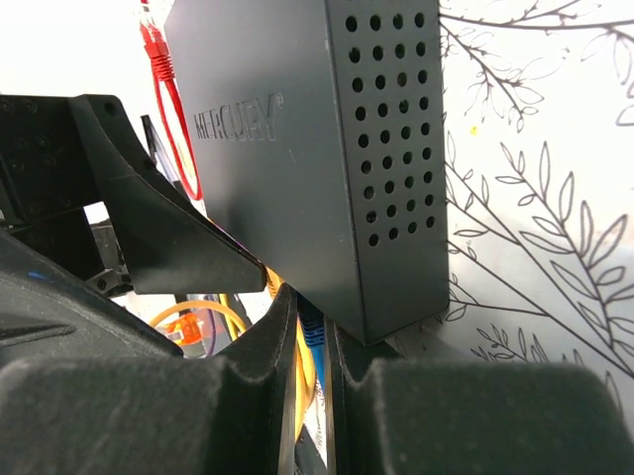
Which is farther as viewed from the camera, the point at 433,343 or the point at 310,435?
the point at 310,435

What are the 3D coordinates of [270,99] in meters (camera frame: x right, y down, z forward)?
(-0.011, -0.034, 0.092)

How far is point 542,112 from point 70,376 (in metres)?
0.072

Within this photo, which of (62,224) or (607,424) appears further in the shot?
(62,224)

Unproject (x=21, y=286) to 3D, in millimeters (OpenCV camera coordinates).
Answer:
(-86, 13, 111)

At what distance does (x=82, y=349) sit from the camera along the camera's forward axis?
0.382 feet

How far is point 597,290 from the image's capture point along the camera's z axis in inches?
2.43

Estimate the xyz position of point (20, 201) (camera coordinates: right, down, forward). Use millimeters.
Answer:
(-118, -16, 153)

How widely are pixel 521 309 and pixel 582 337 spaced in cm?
1.2

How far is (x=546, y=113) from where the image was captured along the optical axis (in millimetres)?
61

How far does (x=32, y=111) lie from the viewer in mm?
161

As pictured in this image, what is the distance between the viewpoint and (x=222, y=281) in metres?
0.181

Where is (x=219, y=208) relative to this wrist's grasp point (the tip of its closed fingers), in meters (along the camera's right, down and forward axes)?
(-0.044, -0.035, 0.030)

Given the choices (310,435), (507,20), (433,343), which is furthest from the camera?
(310,435)

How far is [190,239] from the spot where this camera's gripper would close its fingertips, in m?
0.067

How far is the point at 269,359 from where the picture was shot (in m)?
0.076

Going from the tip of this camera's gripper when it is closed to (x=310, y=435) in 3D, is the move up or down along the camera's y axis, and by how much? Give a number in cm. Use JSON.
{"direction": "down", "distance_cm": 10.4}

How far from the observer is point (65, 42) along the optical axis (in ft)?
1.794

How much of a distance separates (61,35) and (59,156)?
0.511 m

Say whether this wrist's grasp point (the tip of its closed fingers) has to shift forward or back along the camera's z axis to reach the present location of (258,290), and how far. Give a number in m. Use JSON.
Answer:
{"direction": "forward", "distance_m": 0.028}

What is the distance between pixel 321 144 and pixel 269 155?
30 millimetres

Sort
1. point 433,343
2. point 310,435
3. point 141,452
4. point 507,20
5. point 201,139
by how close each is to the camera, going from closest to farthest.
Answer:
1. point 141,452
2. point 507,20
3. point 433,343
4. point 201,139
5. point 310,435

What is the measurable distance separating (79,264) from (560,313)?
0.654 ft

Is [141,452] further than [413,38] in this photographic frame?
No

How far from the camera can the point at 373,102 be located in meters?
0.071

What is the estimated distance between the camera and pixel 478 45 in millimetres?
69

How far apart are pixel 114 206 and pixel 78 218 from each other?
0.021 meters
